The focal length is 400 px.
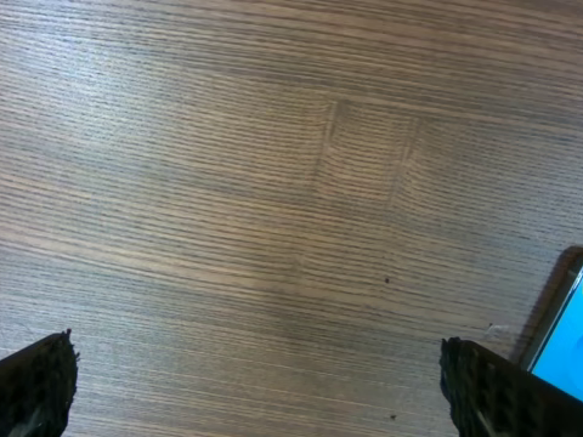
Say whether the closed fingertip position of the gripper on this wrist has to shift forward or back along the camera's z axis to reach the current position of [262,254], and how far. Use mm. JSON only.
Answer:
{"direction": "forward", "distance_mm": 95}

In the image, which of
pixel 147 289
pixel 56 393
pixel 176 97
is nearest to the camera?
pixel 56 393

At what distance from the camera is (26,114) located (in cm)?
16.9

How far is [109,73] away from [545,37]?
187 mm

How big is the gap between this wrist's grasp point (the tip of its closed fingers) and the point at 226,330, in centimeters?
10.9

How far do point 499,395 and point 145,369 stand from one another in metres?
0.176

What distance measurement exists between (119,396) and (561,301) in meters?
0.229

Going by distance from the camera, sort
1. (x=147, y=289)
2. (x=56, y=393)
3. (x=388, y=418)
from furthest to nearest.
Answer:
(x=388, y=418), (x=147, y=289), (x=56, y=393)

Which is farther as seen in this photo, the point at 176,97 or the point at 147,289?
the point at 147,289

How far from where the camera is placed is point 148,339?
7.78 inches

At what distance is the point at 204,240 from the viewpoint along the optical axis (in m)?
0.187

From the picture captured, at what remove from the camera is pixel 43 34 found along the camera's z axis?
162 millimetres

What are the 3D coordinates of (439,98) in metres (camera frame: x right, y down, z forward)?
(0.064, -0.052, 0.176)

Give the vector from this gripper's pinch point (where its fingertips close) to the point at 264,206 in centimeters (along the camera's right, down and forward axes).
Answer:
(-0.6, -3.9, 8.9)

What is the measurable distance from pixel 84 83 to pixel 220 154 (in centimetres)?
6.7

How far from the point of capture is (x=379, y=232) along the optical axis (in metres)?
0.189

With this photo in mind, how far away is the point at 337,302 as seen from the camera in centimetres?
19.7

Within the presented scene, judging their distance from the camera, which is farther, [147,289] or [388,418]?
[388,418]

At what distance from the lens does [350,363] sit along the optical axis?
0.205 meters

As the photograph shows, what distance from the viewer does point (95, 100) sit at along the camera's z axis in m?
0.169

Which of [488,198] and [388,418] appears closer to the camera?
[488,198]

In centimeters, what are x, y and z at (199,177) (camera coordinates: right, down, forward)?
(-4.3, -1.9, 18.0)

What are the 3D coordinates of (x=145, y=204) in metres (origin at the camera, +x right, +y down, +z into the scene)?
(-0.069, -0.007, 0.181)

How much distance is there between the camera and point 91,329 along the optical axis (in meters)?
0.195

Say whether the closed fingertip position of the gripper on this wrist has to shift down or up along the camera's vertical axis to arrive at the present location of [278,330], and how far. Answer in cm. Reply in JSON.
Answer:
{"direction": "down", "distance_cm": 2.3}

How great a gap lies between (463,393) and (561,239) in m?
0.139

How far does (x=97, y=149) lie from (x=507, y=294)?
208 millimetres
